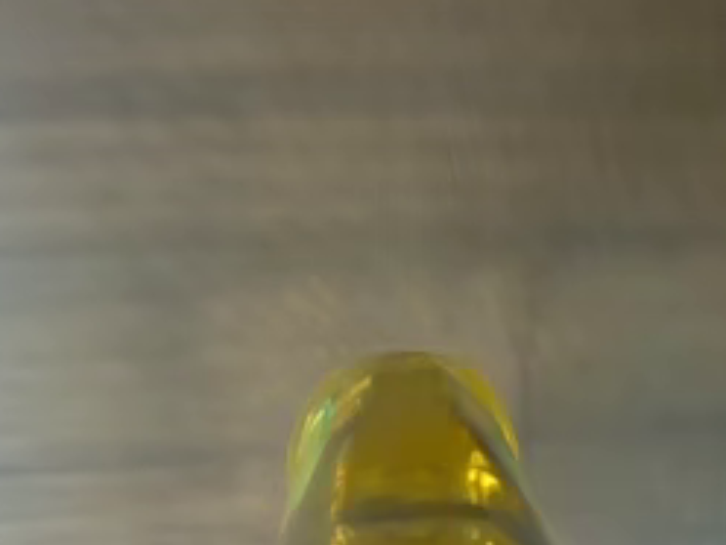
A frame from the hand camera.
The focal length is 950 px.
**Estimate the distance that separates the surface at (180, 51) and the surface at (24, 285). Measure in centimetres. Leave out the unit.**
8.1

**Estimate the distance that separates the surface at (654, 332) and the surface at (349, 112). Measure in centimetres. Leave out the unit.**
11.5

**Estimate the distance that separates the surface at (607, 57) and the surface at (45, 10). Measure in centimetres. Leave out the unit.**
16.7

**I'd like the distance from the camera to the surface at (361, 294). Measure in centimetres. Leave out the unit.**
28.4

**the depth at the surface at (349, 112)? Measure in centimetres. Leave out the unit.**
28.8

**Looking at this photo, what's the depth of the surface at (24, 285)? Measure in centimetres. Leave out the unit.**
27.8

